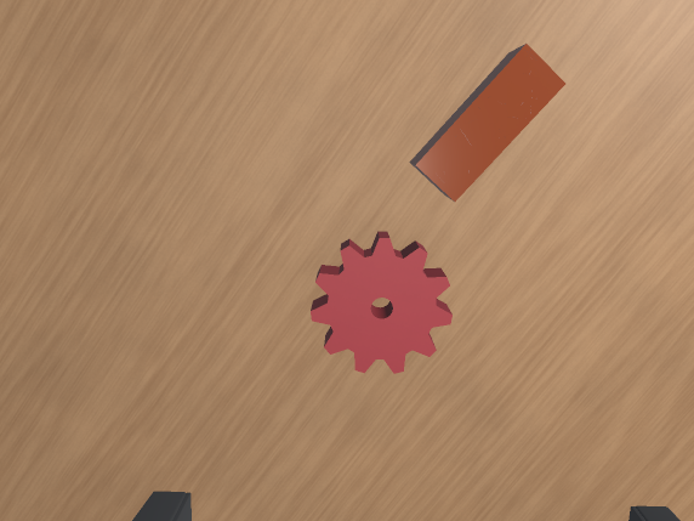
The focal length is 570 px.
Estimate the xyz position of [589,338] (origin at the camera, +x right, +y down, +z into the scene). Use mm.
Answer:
(96, 31, 224)

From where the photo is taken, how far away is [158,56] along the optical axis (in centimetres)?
20.3

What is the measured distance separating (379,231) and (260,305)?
0.179 ft

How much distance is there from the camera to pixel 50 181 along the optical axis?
0.213 metres

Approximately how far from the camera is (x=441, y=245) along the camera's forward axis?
0.217m

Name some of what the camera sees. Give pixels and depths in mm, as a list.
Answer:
- gear (388,321): 208 mm
- block (488,122): 186 mm

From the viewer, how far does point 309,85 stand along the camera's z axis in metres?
0.204

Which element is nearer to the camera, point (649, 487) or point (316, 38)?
point (316, 38)

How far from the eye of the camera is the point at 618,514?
241 millimetres

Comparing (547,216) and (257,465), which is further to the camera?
(257,465)

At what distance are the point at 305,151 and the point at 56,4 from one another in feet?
0.324

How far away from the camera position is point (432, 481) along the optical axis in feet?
0.781

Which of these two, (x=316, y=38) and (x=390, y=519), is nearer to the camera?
(x=316, y=38)

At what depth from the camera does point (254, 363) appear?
22.7cm

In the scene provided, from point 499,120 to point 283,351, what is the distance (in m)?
0.118

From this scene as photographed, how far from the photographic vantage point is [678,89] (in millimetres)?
203

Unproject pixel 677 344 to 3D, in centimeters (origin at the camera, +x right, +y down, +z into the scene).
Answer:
(13.2, 3.3, 22.4)

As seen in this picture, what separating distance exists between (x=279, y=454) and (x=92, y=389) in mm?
80
